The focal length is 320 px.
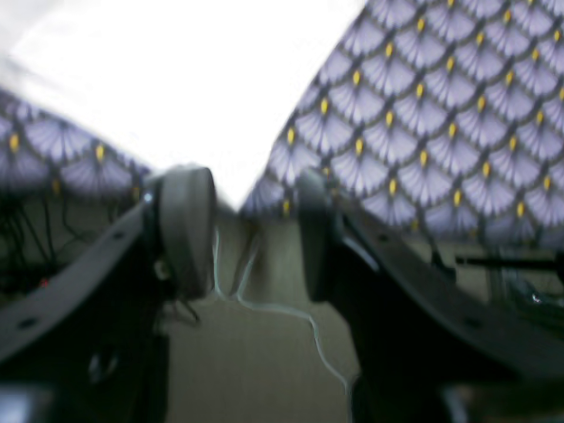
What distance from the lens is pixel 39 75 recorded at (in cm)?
15.0

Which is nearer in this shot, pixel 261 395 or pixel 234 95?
pixel 234 95

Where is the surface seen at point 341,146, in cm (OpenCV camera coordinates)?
(3.2, -3.6, 18.3)

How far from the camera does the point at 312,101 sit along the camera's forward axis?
7.21 inches

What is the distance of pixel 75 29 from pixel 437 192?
0.21 m

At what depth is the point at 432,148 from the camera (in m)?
0.20

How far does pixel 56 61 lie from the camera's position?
15.2cm

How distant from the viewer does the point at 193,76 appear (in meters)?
0.17

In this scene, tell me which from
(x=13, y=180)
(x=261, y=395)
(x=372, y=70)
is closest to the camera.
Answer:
(x=13, y=180)

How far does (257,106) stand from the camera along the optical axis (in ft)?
0.57

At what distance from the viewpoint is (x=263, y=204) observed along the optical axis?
0.558 ft

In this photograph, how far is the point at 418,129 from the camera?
0.19 meters

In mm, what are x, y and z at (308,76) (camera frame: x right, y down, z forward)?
(14, -76, 183)

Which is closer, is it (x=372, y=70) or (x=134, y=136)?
(x=134, y=136)

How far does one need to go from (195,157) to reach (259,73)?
5.9 centimetres

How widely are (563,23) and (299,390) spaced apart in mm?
863

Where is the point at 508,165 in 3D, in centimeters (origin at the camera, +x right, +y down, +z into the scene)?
(13.4, -2.7, 20.4)

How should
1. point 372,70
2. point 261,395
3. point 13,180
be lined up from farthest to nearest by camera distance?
point 261,395
point 372,70
point 13,180

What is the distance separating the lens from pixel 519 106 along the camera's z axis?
0.691ft

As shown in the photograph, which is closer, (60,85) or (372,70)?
(60,85)

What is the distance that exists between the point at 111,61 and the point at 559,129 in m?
0.27

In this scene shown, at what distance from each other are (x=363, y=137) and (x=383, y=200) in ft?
0.12

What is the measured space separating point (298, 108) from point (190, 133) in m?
0.06
